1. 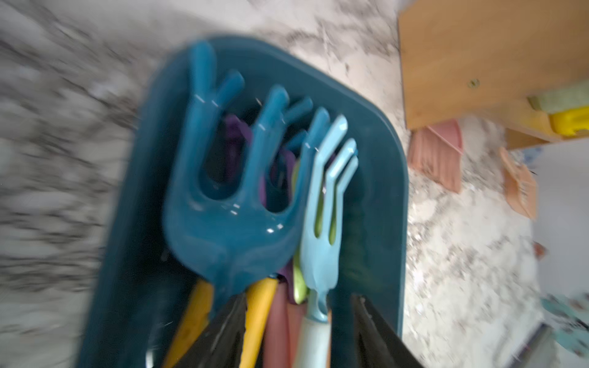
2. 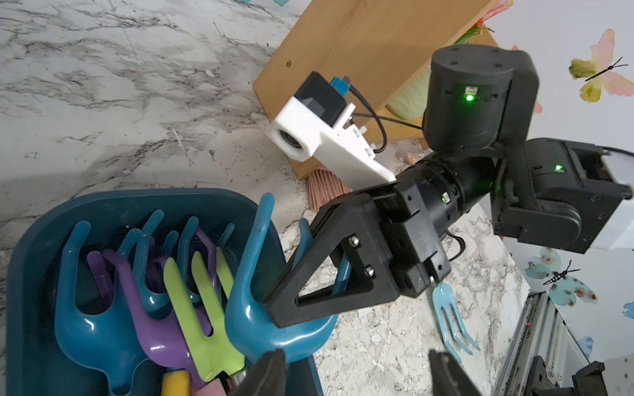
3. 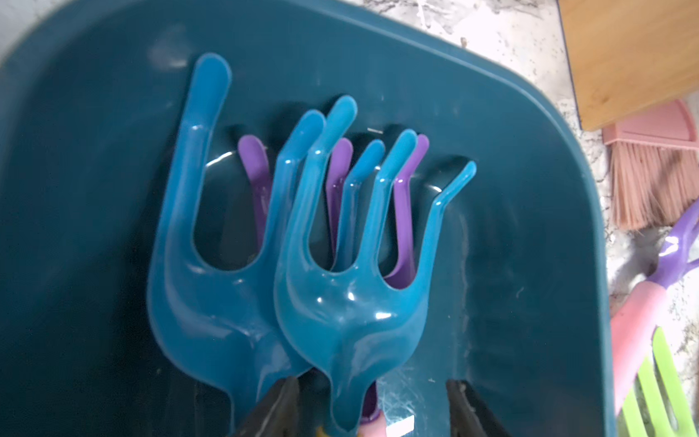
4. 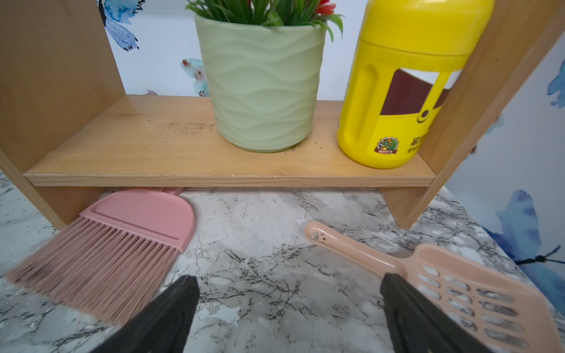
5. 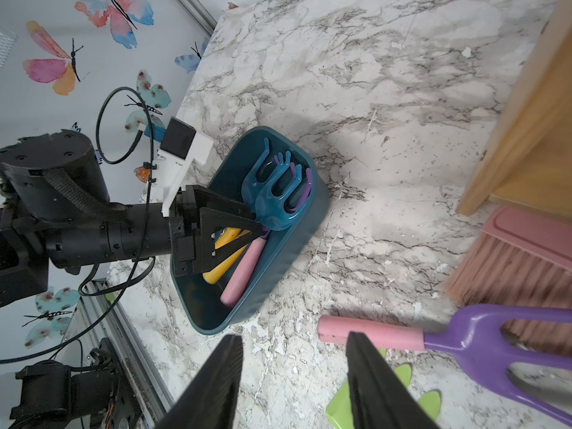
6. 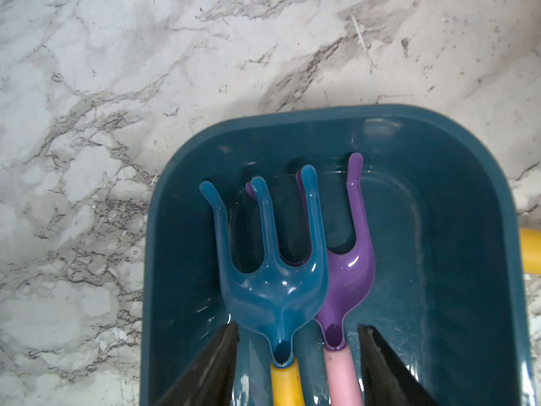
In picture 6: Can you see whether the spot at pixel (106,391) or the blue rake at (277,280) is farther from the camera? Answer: Looking at the spot at pixel (106,391) and the blue rake at (277,280), the one further back is the spot at pixel (106,391).
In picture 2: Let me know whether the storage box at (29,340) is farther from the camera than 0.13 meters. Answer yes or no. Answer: Yes
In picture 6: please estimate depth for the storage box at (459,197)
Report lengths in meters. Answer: In camera coordinates, the storage box at (459,197) has a depth of 0.101 meters.
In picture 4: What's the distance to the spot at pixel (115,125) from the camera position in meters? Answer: The distance between the lens and the spot at pixel (115,125) is 0.211 meters.
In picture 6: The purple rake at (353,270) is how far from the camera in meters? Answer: The camera sees the purple rake at (353,270) at a depth of 0.134 meters.
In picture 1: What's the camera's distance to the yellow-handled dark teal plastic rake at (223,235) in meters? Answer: The range from the camera to the yellow-handled dark teal plastic rake at (223,235) is 0.101 meters.
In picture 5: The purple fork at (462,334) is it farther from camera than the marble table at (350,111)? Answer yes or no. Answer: No
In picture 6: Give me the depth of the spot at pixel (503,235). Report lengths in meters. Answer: The scene depth at the spot at pixel (503,235) is 0.080 meters.
